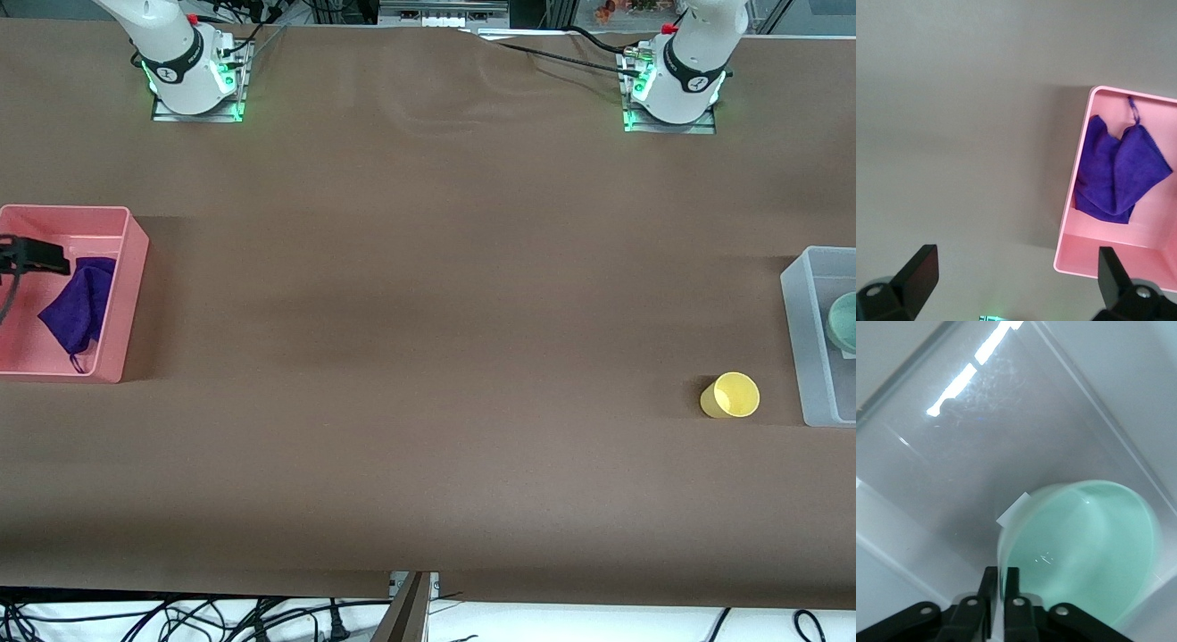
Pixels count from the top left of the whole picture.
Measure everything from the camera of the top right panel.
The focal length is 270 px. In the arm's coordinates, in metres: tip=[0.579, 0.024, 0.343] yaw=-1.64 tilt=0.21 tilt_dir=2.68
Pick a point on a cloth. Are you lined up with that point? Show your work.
Cloth: at (1118, 170)
Where the gripper would land: (1046, 127)
Error right in the picture ≈ 0.126 m
Error up in the picture ≈ -0.069 m
Picture right, in the arm's axes = (cos(yaw), sin(yaw)) = (cos(-1.64), sin(-1.64)) = (-0.069, -0.998)
Picture up, in the arm's axes = (-sin(yaw), cos(yaw)) = (0.998, -0.069)
Move = error right * picture right + error up * picture up = 0.126 * (-0.069, -0.998) + (-0.069) * (0.998, -0.069) = (-0.078, -0.121) m
Goal = tip + move = (0.579, 0.024) + (-0.078, -0.121) = (0.501, -0.097) m
Distance to move = sqrt((-0.078)^2 + (-0.121)^2) = 0.144 m
Lined up (within 0.02 m)? 0.144 >= 0.02, so no
